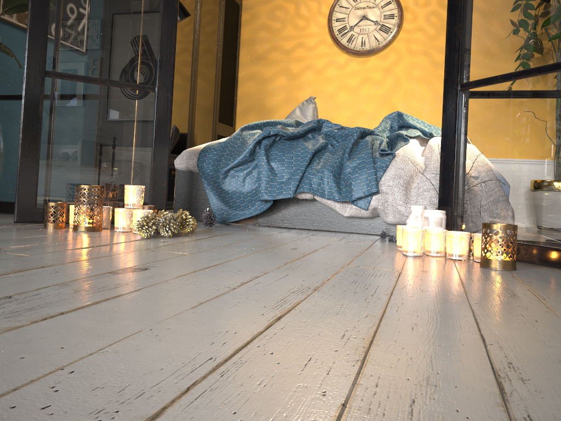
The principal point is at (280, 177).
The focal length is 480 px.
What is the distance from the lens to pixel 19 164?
204 cm

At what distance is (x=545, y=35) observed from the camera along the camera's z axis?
5.32 ft

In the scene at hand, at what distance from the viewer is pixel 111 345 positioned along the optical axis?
62 cm

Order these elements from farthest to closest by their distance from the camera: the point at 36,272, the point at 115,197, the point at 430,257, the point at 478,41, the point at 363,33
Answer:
1. the point at 363,33
2. the point at 115,197
3. the point at 478,41
4. the point at 430,257
5. the point at 36,272

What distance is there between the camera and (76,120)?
7.08 feet

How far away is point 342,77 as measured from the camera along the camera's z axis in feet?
15.8

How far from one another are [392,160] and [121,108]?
1336 millimetres

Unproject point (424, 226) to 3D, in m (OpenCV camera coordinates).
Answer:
(0.55, 0.19, 1.85)

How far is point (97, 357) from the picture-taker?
1.90ft

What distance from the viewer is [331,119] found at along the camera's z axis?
15.9ft

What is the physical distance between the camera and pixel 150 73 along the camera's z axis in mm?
2312

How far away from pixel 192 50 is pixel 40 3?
6.94 feet

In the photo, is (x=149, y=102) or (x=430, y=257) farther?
(x=149, y=102)

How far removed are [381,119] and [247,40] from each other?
5.44ft

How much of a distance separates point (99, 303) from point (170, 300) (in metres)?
0.12

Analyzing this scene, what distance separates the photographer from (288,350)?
0.65 m

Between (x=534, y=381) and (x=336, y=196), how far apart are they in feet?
6.15

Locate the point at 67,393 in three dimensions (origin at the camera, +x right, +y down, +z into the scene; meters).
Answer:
(-0.21, 0.21, 0.48)

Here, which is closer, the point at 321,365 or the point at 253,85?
the point at 321,365

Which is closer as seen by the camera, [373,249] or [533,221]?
[533,221]

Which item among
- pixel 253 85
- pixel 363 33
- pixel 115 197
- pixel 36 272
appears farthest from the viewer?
pixel 253 85

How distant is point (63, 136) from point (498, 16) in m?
1.84

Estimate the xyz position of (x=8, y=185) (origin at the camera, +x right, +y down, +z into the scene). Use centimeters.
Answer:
(-148, 4, 264)
